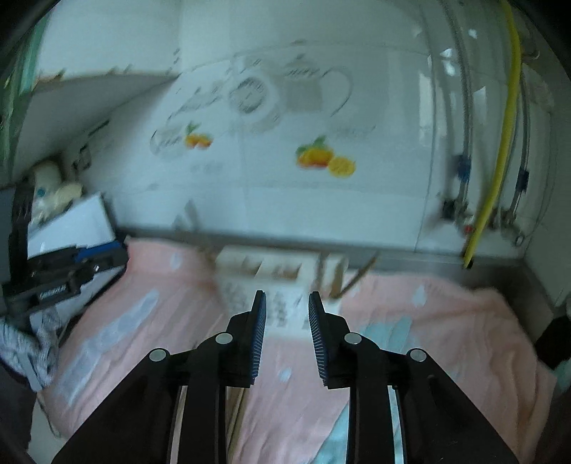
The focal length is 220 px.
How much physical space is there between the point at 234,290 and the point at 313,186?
0.215 m

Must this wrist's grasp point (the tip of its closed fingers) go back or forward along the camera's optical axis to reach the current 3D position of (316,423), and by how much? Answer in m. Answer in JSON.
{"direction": "forward", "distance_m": 0.092}

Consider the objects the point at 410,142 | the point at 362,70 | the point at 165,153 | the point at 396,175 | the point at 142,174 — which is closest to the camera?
the point at 362,70

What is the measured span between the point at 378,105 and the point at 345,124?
0.063m

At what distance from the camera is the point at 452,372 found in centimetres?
23.7

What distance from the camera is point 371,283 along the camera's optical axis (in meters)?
0.386

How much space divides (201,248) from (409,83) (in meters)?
0.524

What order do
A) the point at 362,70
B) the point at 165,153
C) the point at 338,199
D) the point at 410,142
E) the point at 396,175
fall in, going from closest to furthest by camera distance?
1. the point at 362,70
2. the point at 410,142
3. the point at 396,175
4. the point at 338,199
5. the point at 165,153

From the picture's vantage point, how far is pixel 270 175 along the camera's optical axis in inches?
14.90

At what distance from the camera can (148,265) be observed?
1.750 feet

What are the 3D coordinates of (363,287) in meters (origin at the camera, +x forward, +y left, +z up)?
(0.396, -0.150, -0.085)

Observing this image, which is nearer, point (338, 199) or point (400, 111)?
point (400, 111)

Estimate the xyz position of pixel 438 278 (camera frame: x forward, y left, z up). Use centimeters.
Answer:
(34.5, -29.7, -6.9)

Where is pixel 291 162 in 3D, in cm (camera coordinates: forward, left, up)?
(35.6, -1.1, 13.7)

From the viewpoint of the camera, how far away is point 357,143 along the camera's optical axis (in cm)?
31.0

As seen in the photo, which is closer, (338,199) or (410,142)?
(410,142)

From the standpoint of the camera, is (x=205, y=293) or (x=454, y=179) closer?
(x=454, y=179)

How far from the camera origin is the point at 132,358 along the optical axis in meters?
0.301

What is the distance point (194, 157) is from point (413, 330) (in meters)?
0.546

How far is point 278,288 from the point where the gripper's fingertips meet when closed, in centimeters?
16.0

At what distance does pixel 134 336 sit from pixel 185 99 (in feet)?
1.617

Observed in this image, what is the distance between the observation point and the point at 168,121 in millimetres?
365

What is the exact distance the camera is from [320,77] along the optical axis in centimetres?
26.8

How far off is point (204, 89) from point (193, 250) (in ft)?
1.146

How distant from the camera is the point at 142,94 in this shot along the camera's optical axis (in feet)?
1.112

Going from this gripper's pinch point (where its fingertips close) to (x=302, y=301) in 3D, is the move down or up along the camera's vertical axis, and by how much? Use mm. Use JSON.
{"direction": "down", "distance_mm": 44}

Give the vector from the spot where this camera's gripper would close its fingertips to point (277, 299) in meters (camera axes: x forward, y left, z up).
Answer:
(0.170, 0.011, -0.042)
